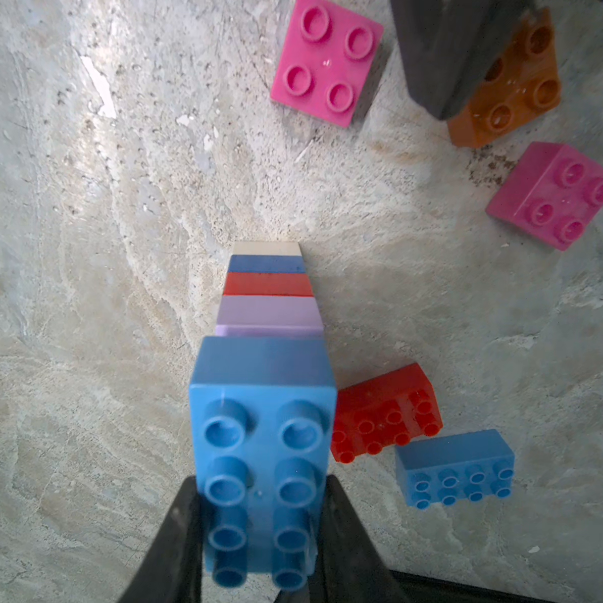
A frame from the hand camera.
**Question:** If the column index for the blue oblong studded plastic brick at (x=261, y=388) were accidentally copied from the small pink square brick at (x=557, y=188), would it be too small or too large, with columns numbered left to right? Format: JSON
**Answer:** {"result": "too large"}

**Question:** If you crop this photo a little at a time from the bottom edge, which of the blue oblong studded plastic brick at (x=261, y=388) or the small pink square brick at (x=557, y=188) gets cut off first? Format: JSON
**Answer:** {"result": "the blue oblong studded plastic brick"}

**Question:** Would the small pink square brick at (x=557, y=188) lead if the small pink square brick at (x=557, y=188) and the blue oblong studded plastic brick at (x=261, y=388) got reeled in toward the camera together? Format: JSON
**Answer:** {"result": "no"}

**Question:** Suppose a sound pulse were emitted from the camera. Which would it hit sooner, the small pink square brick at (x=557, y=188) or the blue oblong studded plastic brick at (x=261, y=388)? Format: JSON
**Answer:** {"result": "the blue oblong studded plastic brick"}

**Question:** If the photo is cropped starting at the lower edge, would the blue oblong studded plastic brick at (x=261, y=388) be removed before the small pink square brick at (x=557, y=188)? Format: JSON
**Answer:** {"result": "yes"}

